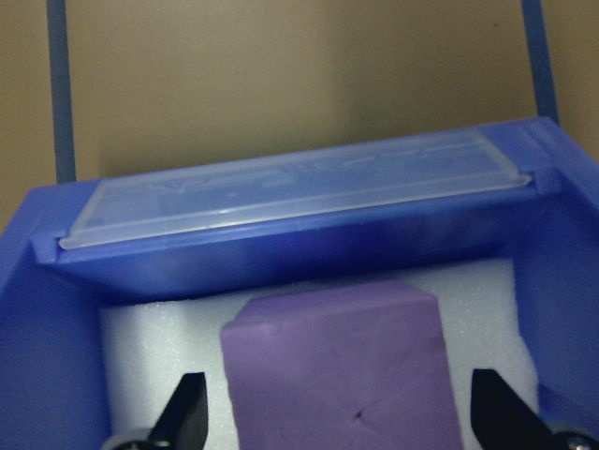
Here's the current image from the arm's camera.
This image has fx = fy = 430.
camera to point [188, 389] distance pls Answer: 12.9 centimeters or so.
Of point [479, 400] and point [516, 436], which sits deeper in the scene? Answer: point [479, 400]
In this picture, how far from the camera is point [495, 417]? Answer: 12.2 centimeters, roughly.
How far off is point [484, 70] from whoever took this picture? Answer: Approximately 22.7 centimeters.
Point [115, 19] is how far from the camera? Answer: About 23.7 centimeters from the camera.
